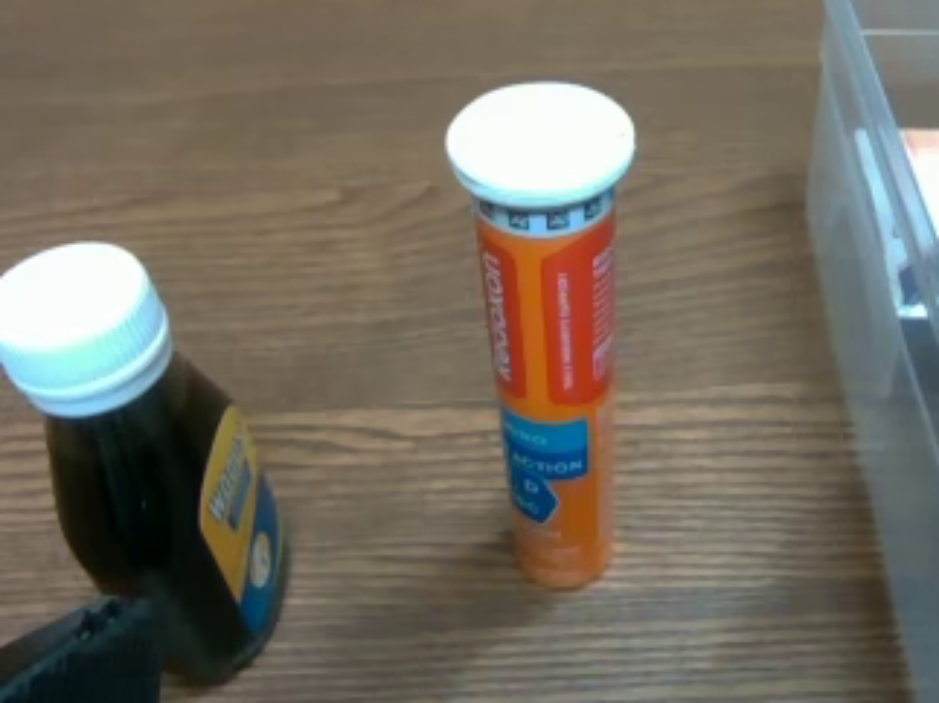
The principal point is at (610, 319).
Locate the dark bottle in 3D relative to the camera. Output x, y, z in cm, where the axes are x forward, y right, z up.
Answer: (19.6, -9.2, -4.1)
